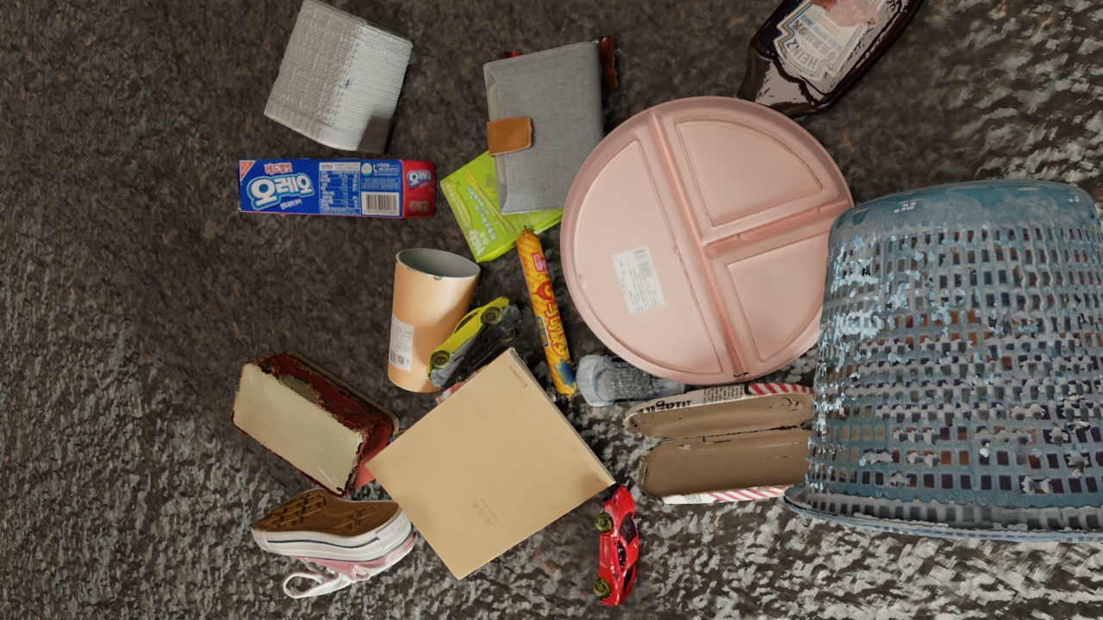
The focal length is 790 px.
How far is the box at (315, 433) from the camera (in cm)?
82.5
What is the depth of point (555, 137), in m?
0.638
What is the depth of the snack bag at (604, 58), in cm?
67.7
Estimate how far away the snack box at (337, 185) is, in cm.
78.2
